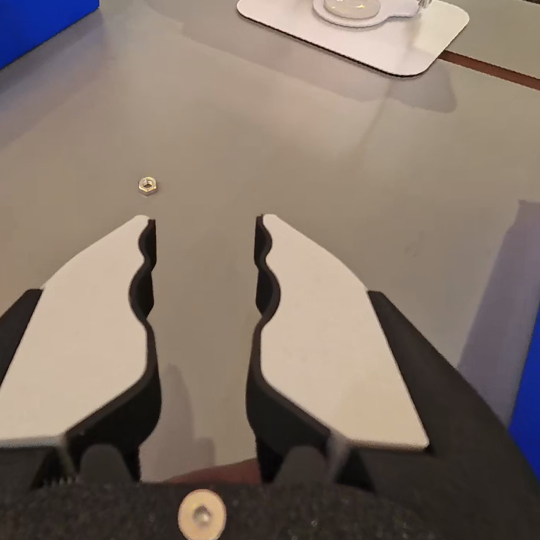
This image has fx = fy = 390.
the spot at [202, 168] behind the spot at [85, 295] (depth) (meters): 0.22
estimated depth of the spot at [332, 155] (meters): 0.33
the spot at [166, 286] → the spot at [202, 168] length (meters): 0.11
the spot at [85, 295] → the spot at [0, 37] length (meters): 0.39
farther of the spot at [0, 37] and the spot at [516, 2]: spot at [516, 2]
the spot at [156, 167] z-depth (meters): 0.30
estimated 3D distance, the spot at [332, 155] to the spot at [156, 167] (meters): 0.15
